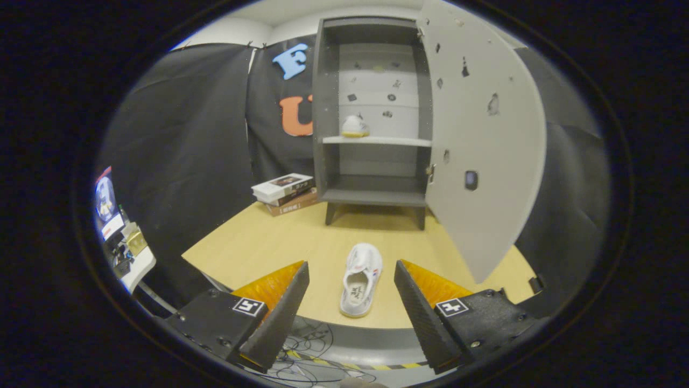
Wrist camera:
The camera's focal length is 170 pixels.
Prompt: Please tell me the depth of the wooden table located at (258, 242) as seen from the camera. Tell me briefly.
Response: The wooden table located at (258, 242) appears at a camera distance of 0.492 metres.

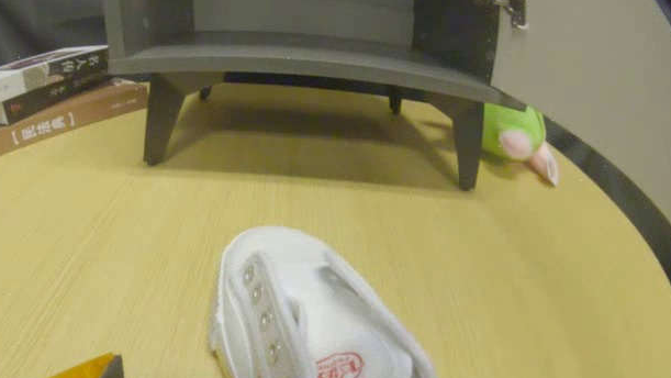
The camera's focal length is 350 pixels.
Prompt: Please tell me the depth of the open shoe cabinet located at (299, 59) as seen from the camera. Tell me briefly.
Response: The open shoe cabinet located at (299, 59) appears at a camera distance of 0.284 metres.

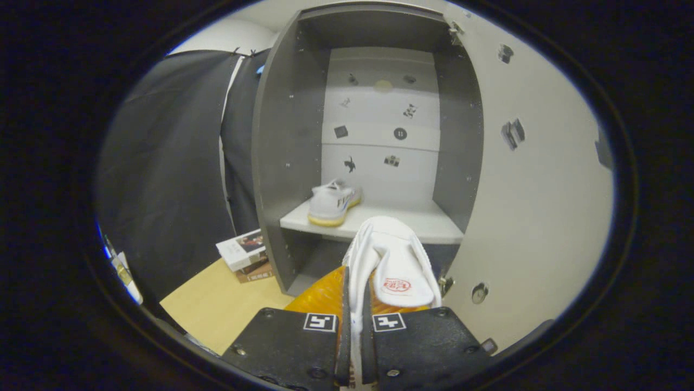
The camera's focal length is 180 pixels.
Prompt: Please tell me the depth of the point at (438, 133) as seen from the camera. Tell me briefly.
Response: The point at (438, 133) appears at a camera distance of 0.423 metres.

